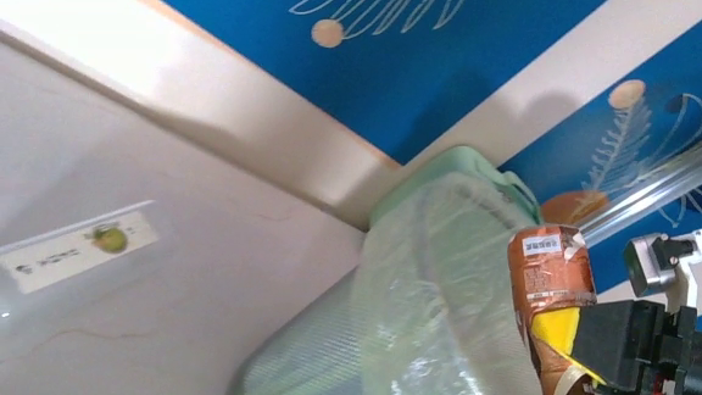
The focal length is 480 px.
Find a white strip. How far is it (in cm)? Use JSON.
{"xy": [79, 246], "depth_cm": 37.7}
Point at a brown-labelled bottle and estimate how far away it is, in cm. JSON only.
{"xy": [551, 287], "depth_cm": 35.7}
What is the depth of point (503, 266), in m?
0.493
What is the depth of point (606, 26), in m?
0.608
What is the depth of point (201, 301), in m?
0.506
